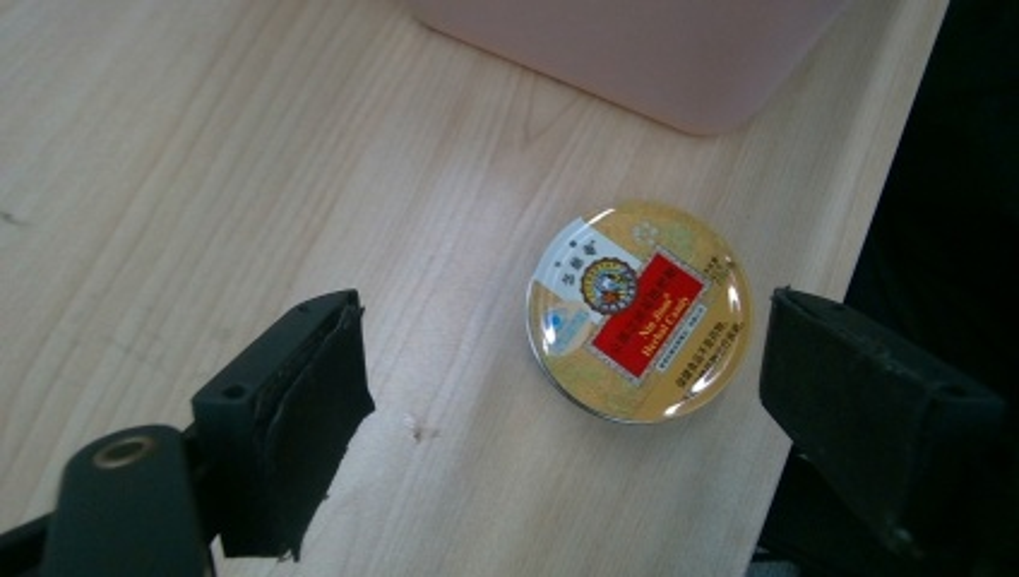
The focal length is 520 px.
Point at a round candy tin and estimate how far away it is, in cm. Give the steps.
Position in the image: (638, 294)
Edges: (529, 312), (748, 312)
Apparent span = 748 - 529 = 219 px
Actual span ≈ 6.8 cm
Depth = focal length · actual span / apparent span = 520 · 6.8 / 219 = 16.1 cm
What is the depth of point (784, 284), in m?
0.186
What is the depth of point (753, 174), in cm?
19.4
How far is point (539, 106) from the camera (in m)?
0.203
